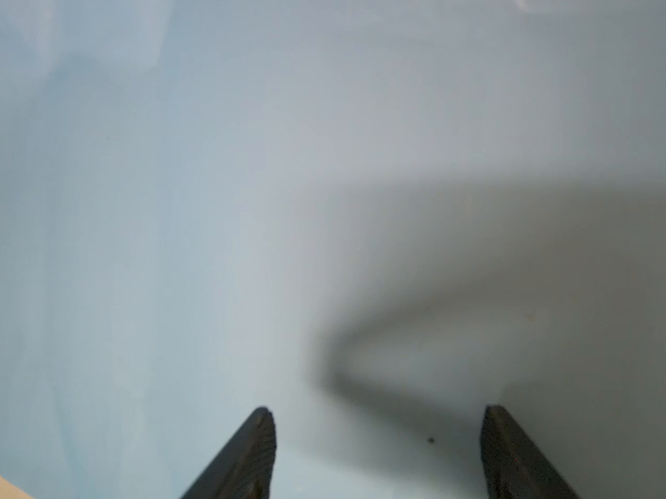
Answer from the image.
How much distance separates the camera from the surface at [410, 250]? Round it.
Approximately 10 cm.
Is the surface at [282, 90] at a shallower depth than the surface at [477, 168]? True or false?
False.
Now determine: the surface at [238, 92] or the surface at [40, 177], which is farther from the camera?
The surface at [40, 177] lies farther out.
